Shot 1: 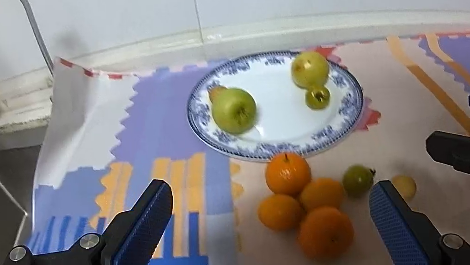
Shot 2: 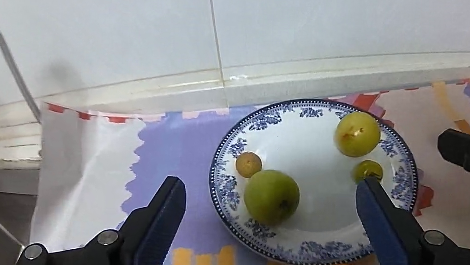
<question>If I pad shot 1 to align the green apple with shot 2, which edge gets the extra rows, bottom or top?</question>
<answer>Top</answer>
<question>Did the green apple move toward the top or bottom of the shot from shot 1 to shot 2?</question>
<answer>Bottom</answer>
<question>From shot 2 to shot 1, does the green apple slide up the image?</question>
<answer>Yes</answer>
